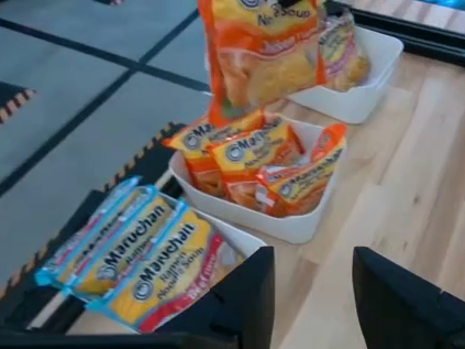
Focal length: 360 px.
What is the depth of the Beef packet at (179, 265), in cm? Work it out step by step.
True size ≈ 12.6 cm
Opposite edges: (128, 325), (213, 227)
Size in the image = √((213 − 128)² + (325 − 227)²) = 130 px
Distance = focal length × true size ÷ size in the image = 360 × 12.6 ÷ 130 = 34.9 cm
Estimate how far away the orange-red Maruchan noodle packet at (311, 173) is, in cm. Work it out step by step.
True size ≈ 10.6 cm
Opposite edges: (263, 204), (340, 155)
Size in the image = √((340 − 263)² + (204 − 155)²) = 91 px
Distance = focal length × true size ÷ size in the image = 360 × 10.6 ÷ 91 = 41.9 cm
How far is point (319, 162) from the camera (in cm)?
40.4
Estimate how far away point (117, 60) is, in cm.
207.9
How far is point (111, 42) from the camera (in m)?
2.184
